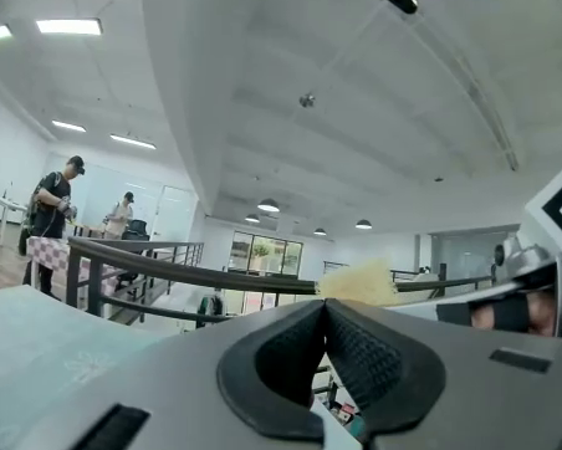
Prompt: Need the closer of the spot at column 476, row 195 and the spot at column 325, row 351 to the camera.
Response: spot at column 325, row 351

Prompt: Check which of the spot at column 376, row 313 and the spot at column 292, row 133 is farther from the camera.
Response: spot at column 292, row 133

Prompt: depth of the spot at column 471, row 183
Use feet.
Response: 10.4

